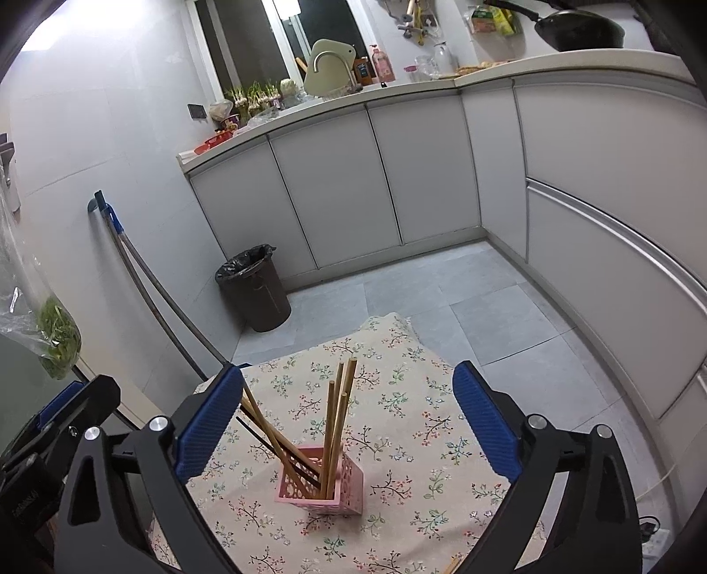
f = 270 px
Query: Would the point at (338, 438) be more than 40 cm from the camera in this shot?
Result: No.
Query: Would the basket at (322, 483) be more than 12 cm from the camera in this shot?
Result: Yes.
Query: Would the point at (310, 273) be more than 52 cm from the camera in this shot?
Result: Yes.
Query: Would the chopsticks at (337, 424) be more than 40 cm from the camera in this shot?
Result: No.
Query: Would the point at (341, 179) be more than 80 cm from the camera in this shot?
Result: Yes.
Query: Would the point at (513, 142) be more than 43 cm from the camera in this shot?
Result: Yes.
